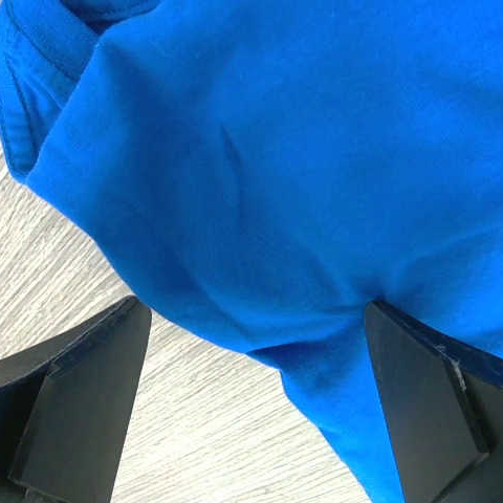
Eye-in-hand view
1. how far do I still have to push forward to be even with the blue cloth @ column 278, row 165
Report lengths in centimetres.
2.2 centimeters
2. Could you work out how far sideways the hand must move to line up with the blue cloth? Report lengths in centimetres.
Right 0.7 centimeters
